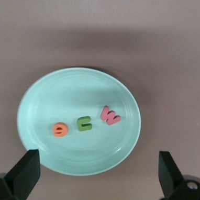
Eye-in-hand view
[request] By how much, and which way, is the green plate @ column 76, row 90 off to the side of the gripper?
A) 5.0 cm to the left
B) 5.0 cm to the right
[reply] A
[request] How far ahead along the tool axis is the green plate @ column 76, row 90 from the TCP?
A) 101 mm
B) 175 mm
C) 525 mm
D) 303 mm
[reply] B
